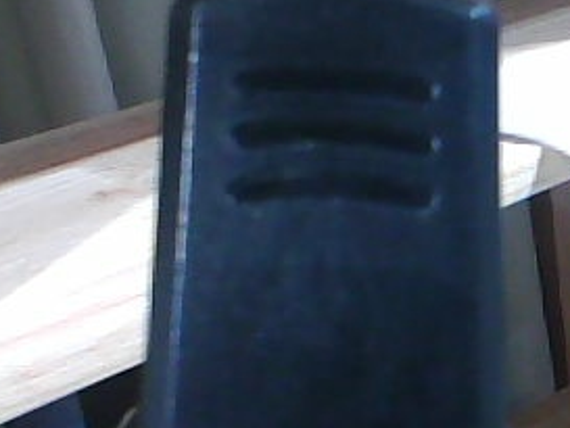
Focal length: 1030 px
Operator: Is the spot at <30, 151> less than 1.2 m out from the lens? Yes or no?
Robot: Yes
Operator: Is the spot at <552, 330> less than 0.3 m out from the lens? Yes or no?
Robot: No
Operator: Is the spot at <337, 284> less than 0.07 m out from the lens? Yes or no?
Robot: No
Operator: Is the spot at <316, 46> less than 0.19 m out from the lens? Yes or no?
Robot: Yes
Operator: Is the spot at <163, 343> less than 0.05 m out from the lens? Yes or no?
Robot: No
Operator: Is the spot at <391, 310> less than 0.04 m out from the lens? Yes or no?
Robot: No
